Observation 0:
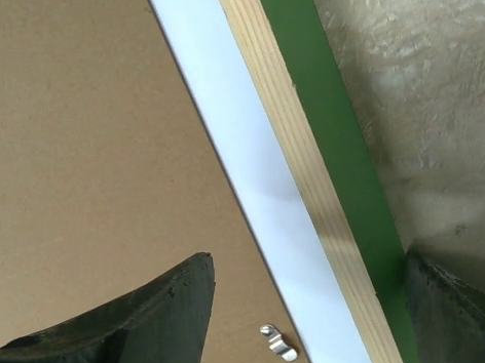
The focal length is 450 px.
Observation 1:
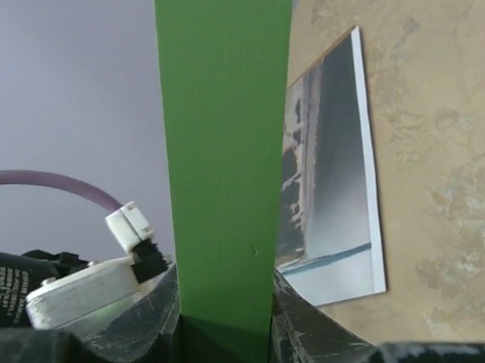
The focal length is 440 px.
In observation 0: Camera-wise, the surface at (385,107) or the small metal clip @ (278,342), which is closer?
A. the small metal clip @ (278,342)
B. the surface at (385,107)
B
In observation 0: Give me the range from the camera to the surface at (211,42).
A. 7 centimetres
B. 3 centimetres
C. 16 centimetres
C
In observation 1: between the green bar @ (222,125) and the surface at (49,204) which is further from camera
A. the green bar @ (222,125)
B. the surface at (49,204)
B
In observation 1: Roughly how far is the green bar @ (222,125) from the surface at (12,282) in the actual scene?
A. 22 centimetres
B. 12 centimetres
A
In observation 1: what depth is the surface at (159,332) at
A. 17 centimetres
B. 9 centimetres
B
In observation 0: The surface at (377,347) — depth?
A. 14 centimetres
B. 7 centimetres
A
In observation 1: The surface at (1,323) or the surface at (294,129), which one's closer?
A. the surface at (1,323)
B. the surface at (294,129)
A
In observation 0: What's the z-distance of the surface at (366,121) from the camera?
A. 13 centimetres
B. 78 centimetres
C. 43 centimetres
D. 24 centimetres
A
